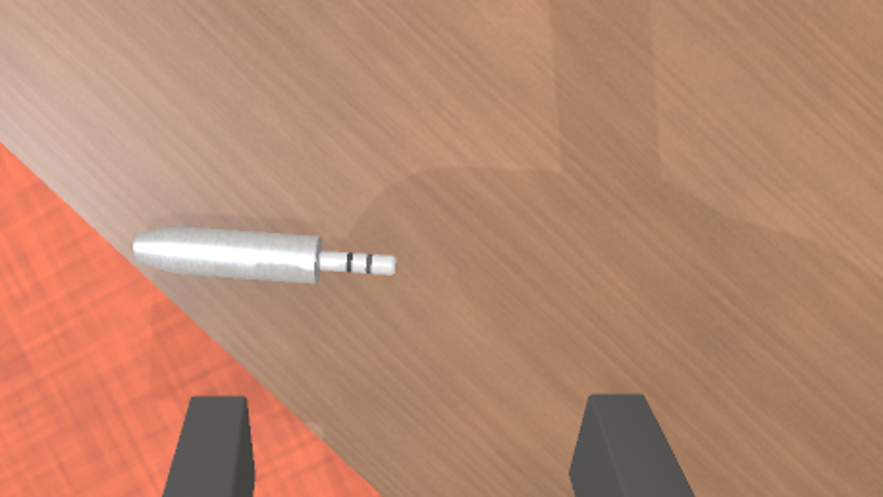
(1) Forward gap along the tool axis between gripper tips and the plug near 249,255? Report lengths in cm. A rough figure will do.
Solution: ~4 centimeters.
(2) What is the depth gap between the gripper fingertips and the surface at 864,287, along the approach direction only? Report lengths in cm. A rough figure will do.
Solution: ~3 centimeters.
(3) Is the plug near 249,255 positioned to the left or right of the gripper in this frame?
Solution: Left.
(4) What distance lies between the surface at 122,488 and the tips of the gripper? Report lengths in cm. A rough figure will do.
Solution: ~7 centimeters.
